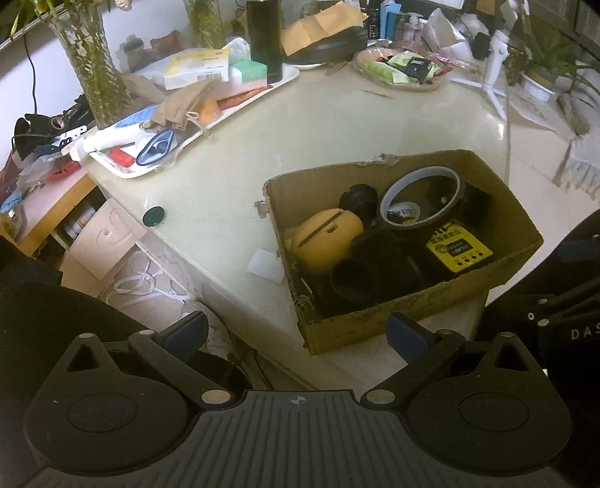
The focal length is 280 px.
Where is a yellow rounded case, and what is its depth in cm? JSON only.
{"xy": [324, 240], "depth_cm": 22.7}
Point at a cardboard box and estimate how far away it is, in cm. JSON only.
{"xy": [350, 328], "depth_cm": 18.1}
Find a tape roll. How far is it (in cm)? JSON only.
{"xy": [420, 203], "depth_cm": 24.9}
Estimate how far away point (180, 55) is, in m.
0.402
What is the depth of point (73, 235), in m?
0.604
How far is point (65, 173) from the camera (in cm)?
50.5
